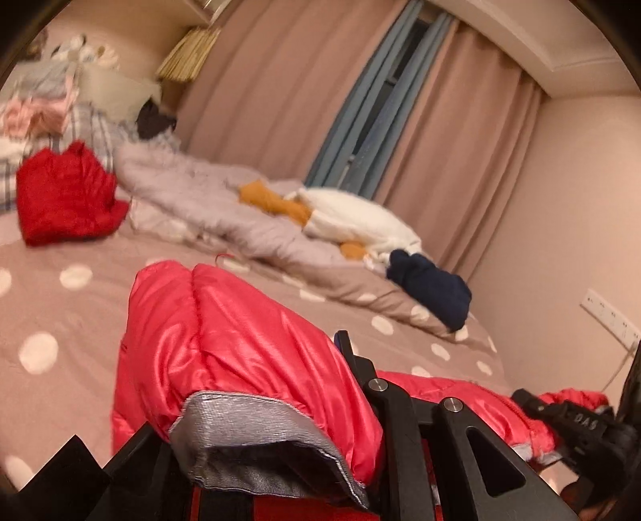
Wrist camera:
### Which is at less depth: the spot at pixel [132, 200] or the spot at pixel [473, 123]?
spot at pixel [132, 200]

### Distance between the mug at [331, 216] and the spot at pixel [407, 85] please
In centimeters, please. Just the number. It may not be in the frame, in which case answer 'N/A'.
N/A

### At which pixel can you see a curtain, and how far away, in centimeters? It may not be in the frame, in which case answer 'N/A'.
[281, 100], 111.7 centimetres

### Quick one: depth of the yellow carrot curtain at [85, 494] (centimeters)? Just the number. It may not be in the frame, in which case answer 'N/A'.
N/A

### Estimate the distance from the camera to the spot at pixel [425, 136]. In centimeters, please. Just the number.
112.7

